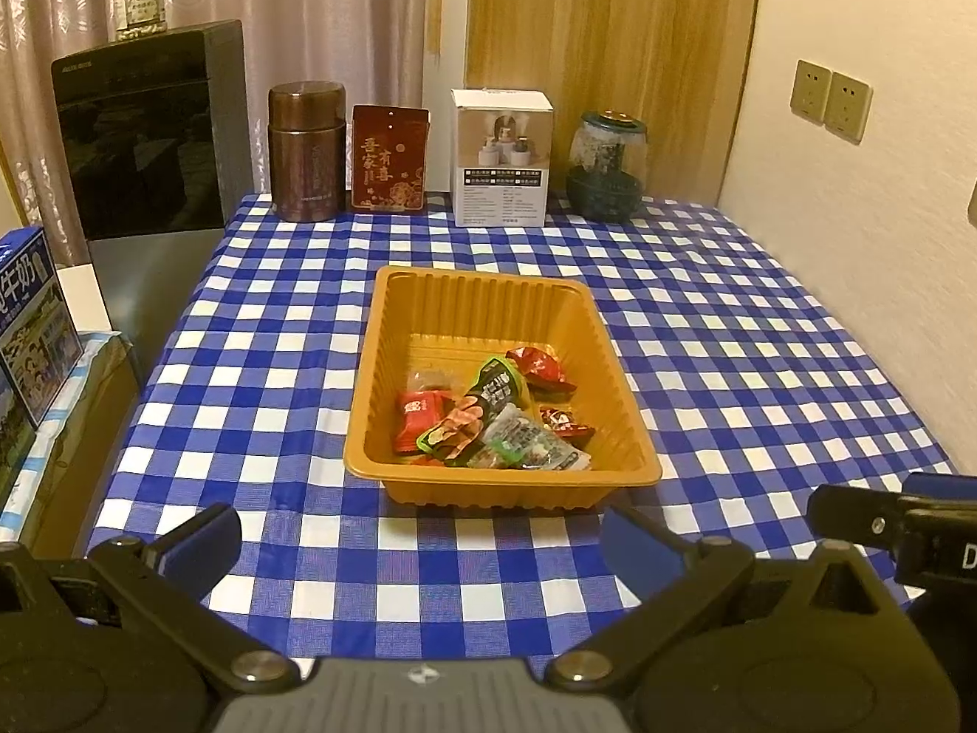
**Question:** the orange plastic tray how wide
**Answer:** 21.4 centimetres

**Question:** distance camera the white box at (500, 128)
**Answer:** 68.1 centimetres

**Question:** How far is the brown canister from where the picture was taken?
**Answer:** 67.8 centimetres

